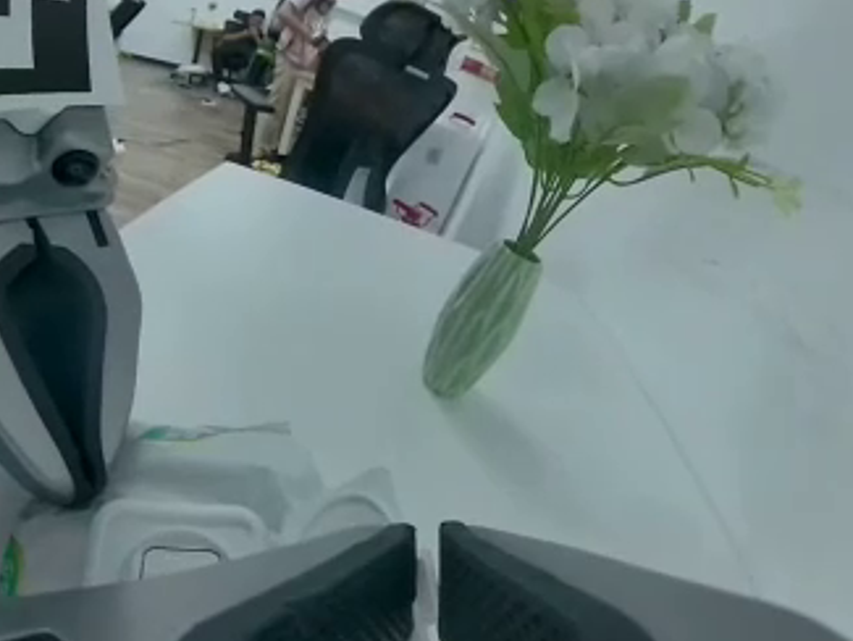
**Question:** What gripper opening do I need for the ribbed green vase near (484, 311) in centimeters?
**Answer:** 5.6

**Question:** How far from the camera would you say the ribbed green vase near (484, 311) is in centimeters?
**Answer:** 27.2

